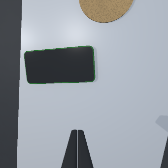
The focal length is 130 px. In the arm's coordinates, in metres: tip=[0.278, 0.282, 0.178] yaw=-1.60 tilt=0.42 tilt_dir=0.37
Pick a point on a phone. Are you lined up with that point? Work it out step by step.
Phone: pixel (60, 65)
Spot straight below the gripper: (88, 93)
Error right in the picture: about -0.059 m
Error up in the picture: about 0.058 m
Picture right, in the arm's axes = (cos(yaw), sin(yaw)) = (cos(-1.60), sin(-1.60)) = (-0.029, -1.000)
Picture up, in the arm's axes = (-sin(yaw), cos(yaw)) = (1.000, -0.029)
Move = error right * picture right + error up * picture up = -0.059 * (-0.029, -1.000) + 0.058 * (1.000, -0.029) = (0.060, 0.057) m
New position = tip + move = (0.278, 0.282) + (0.060, 0.057) = (0.338, 0.339) m
Distance to move = sqrt(0.060^2 + 0.057^2) = 0.083 m
Lined up (within 0.02 m)? 0.083 >= 0.02, so no
